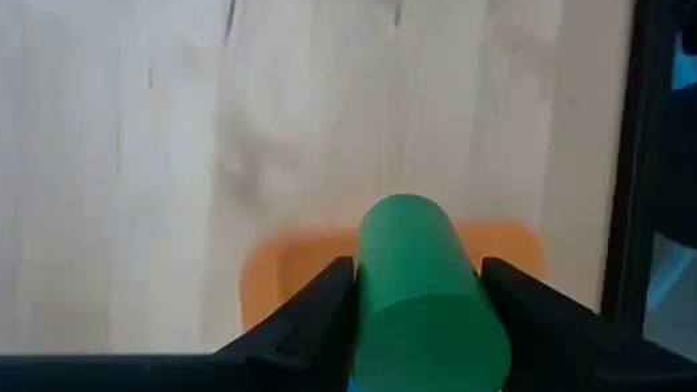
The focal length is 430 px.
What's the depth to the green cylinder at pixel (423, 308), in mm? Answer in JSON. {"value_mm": 78}
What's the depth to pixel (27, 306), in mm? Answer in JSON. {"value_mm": 220}
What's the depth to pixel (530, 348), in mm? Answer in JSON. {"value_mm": 74}
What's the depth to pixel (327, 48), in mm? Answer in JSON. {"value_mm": 231}
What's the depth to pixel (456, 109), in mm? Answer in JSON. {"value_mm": 240}
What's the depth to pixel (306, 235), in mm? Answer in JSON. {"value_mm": 234}
